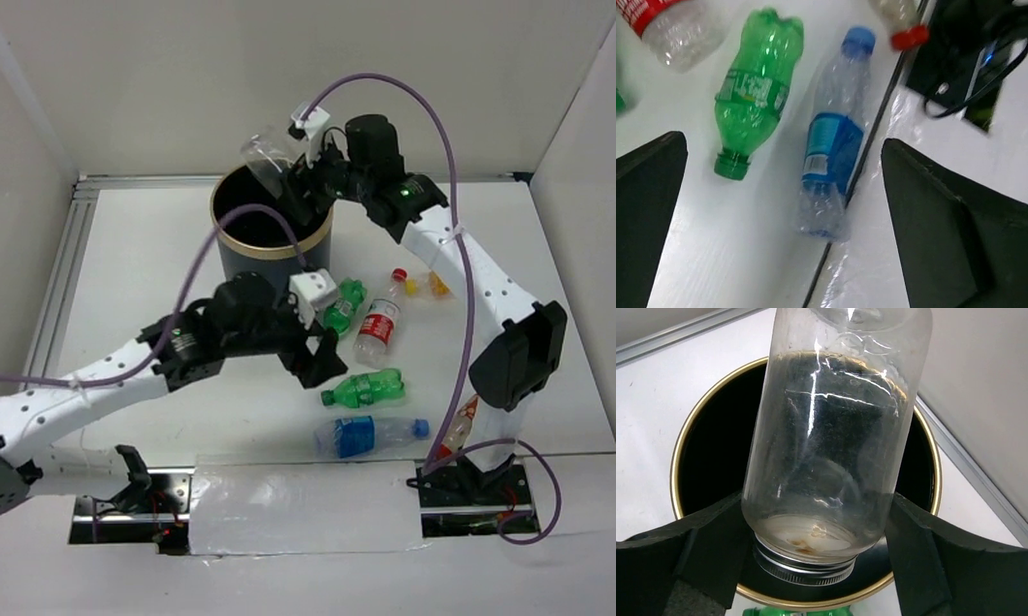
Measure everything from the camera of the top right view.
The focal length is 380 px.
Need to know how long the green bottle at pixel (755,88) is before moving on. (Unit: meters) Somewhere around 0.154 m.
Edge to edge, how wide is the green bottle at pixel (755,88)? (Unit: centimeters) 6.0 cm wide.
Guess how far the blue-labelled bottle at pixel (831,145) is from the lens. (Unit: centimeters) The depth is 32.5 cm.
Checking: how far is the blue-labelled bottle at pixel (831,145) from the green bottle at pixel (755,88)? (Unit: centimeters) Estimated: 8.2 cm.
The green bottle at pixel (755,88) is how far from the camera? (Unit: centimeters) 33.1 cm or so.
